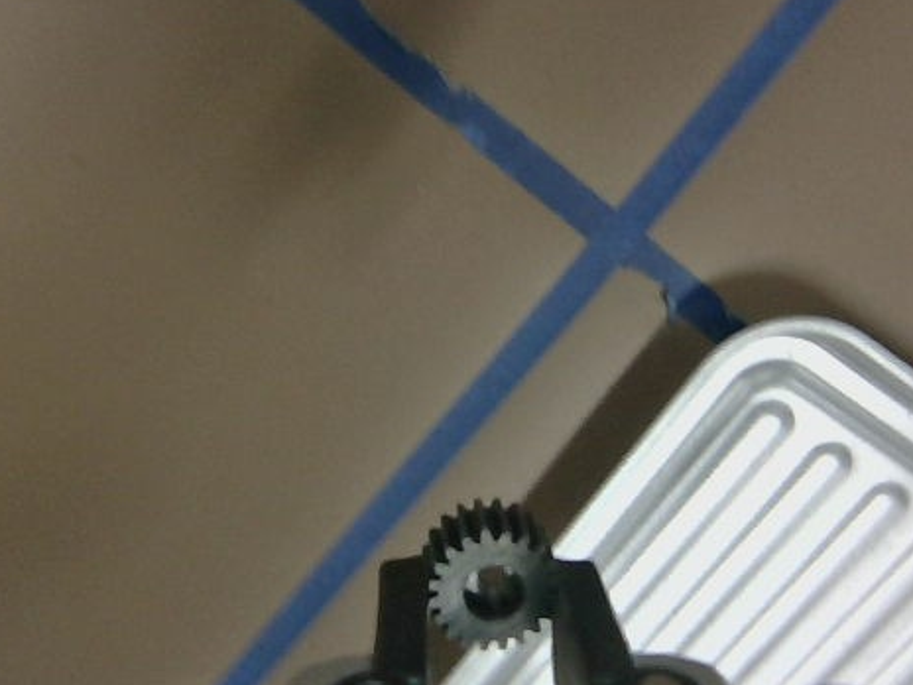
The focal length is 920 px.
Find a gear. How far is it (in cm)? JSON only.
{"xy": [488, 556], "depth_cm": 14.3}
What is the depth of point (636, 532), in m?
0.248
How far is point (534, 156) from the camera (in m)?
0.222
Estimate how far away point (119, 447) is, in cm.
24.7
